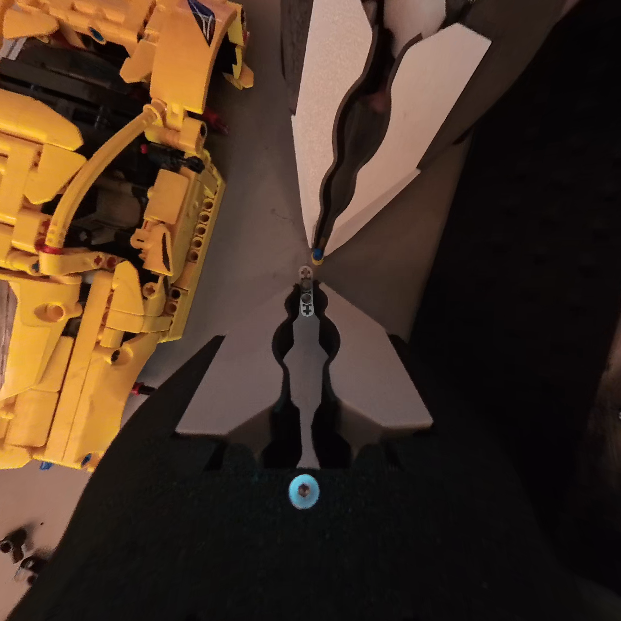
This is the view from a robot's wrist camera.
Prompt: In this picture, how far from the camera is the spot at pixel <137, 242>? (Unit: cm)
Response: 12cm

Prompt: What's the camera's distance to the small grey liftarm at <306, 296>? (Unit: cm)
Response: 15cm

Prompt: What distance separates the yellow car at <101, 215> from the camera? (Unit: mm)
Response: 141mm

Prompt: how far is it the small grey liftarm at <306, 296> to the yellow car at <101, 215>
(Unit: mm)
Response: 119mm

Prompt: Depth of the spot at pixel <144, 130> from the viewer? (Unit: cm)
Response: 11cm

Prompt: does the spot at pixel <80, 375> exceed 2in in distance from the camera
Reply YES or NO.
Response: YES

